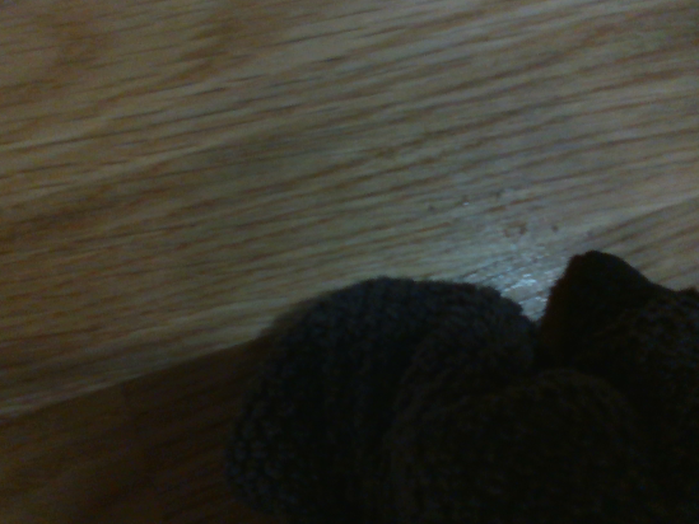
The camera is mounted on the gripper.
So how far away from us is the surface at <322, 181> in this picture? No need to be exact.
About 20 centimeters.
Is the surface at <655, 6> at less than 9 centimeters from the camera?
No.
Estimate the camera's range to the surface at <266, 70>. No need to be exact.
About 20 centimeters.
